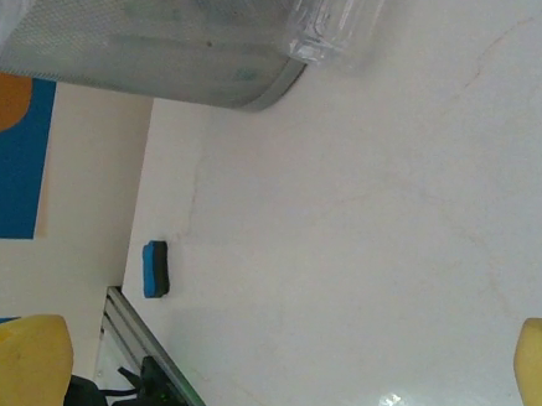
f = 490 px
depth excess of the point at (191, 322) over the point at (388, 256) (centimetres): 24
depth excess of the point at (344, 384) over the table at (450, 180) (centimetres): 6
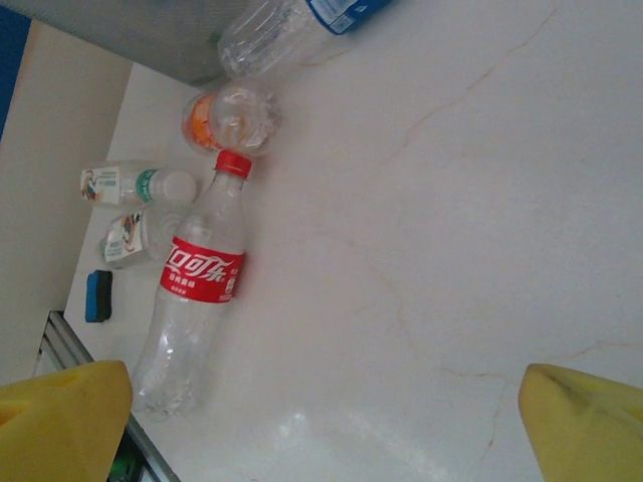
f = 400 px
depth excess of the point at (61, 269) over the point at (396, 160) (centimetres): 42
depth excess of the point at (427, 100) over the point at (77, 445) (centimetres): 19
